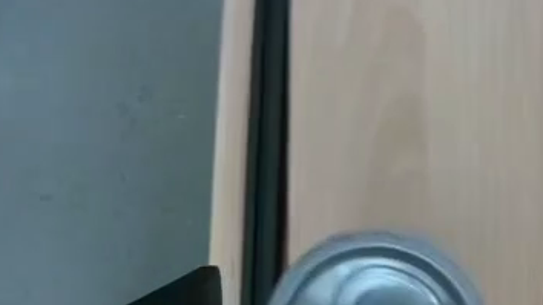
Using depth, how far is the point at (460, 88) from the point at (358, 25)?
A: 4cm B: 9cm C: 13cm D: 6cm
D
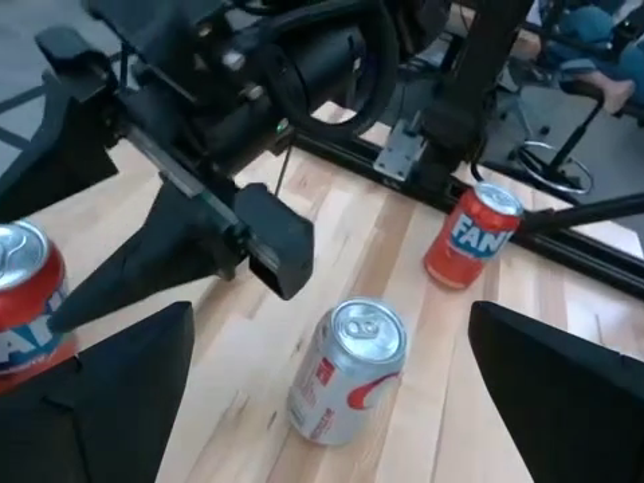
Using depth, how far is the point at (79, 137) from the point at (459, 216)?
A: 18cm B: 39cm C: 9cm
B
